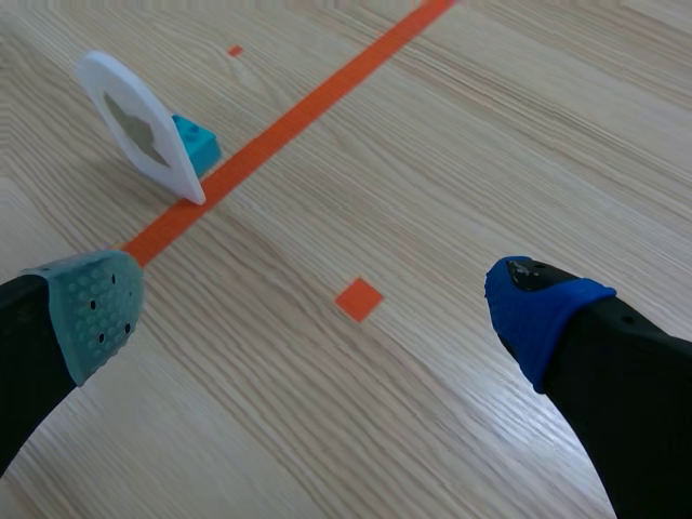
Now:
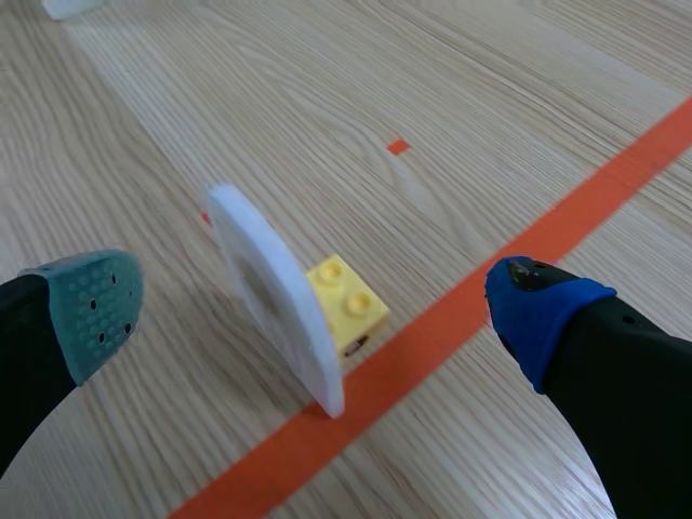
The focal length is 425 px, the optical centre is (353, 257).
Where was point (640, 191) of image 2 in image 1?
[393, 57]
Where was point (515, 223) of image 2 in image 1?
[310, 86]
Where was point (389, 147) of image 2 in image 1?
[229, 52]
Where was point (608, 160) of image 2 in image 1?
[374, 40]
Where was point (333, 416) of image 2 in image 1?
[199, 203]
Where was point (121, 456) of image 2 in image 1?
[72, 241]
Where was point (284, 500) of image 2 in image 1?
[170, 243]
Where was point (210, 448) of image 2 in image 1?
[125, 228]
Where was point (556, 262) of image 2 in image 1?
[334, 104]
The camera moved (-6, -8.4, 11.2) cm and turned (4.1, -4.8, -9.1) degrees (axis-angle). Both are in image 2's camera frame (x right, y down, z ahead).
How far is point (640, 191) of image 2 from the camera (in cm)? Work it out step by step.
Match in image 1: (393, 57)
Lens distortion: small
Without the rotation = (393, 57) rotated by (-4.1, 4.8, 9.1) degrees = (456, 102)
Shift in x = 456 - 640 = -184 px
Pixels from centre = 456 - 353 = 103 px
Depth = (focal length * move right - pixels from centre * move ahead) / shift = (425 * (-6) - 103 * 11.2) / (-184) = (-2550 - 1153.6) / (-184) = -3703.6 / (-184) = 20.1 cm
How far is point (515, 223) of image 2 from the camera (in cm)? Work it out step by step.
Match in image 1: (310, 86)
Lens distortion: small
Without the rotation = (310, 86) rotated by (-4.1, 4.8, 9.1) degrees = (371, 119)
Shift in x = 371 - 515 = -144 px
Pixels from centre = 371 - 353 = 18 px
Depth = (focal length * move right - pixels from centre * move ahead) / shift = (425 * (-6) - 18 * 11.2) / (-144) = (-2550 - 201.6) / (-144) = -2751.6 / (-144) = 19.1 cm
